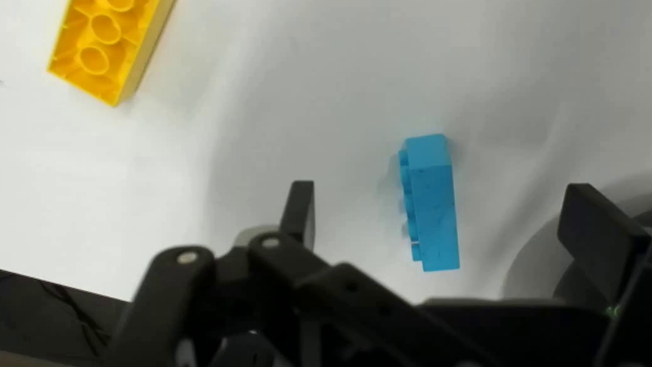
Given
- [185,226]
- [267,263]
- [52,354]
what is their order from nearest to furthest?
[267,263]
[185,226]
[52,354]

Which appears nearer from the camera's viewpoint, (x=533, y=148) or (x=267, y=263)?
(x=267, y=263)

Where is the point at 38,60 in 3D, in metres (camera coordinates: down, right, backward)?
(-0.061, -0.141, -0.233)

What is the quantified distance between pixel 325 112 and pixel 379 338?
0.164 m

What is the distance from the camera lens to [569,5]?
193mm

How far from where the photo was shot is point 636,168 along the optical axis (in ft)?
0.740

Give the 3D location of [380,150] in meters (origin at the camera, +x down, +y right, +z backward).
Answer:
(-0.017, 0.028, -0.235)

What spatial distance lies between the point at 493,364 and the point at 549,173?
19.0 cm

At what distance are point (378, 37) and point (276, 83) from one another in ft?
0.178

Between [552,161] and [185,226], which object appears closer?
[552,161]

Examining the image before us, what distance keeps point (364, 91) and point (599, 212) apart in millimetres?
121

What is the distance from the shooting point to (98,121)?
245 millimetres

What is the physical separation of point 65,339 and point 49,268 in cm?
121.5

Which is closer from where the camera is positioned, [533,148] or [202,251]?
[202,251]

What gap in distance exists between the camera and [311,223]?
0.143m

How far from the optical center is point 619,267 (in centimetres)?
12.4

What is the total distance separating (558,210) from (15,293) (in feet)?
4.680

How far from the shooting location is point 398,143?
232 millimetres

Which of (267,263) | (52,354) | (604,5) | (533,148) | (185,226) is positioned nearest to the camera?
(267,263)

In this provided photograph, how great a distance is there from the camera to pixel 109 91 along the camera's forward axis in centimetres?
21.2

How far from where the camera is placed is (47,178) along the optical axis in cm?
26.6

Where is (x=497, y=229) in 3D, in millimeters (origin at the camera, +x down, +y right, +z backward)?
(26, 96, -252)

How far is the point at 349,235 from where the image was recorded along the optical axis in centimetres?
26.3
